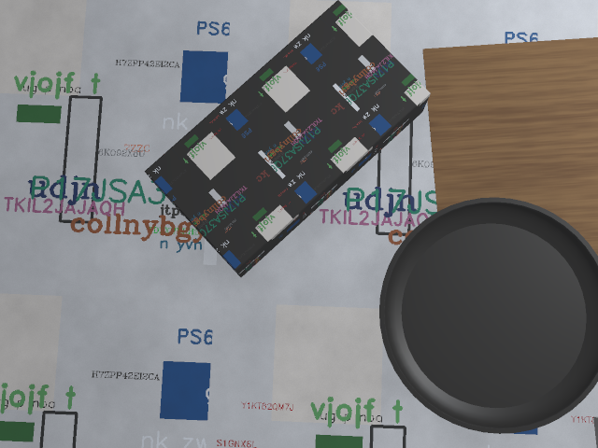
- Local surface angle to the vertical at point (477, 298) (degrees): 90 degrees
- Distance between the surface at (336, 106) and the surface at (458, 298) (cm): 20.8 centimetres
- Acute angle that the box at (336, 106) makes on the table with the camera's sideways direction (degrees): 43 degrees
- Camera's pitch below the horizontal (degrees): 81 degrees
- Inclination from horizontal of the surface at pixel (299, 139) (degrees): 0 degrees
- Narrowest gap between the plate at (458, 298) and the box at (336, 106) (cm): 7.7 centimetres
